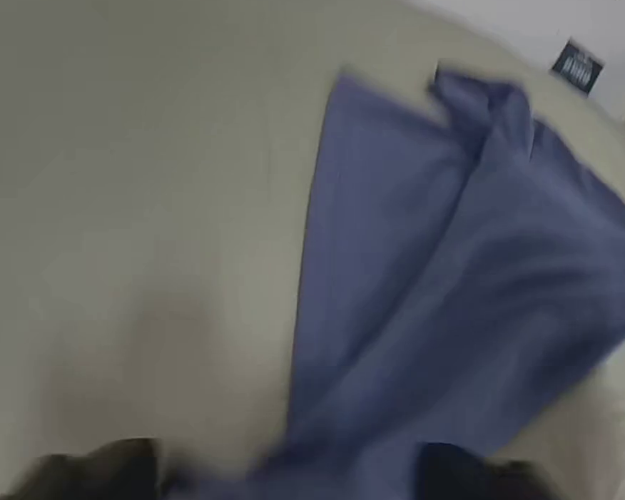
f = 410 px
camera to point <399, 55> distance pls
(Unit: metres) Judging by eye, point <399, 55> is 0.576 m from the camera.
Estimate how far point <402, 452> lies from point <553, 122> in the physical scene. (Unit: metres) The segment joining point <553, 122> and point <402, 452> has a length of 0.713 m.
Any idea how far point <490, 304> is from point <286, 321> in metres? Point <490, 304> and point <286, 321> are 0.164 m apart.
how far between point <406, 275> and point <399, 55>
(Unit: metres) The segment joining point <406, 275> and point <399, 55> has a length of 0.437 m.
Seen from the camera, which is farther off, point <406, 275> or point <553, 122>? Ranking point <406, 275> and point <553, 122> by depth, the farther comes out as point <553, 122>.
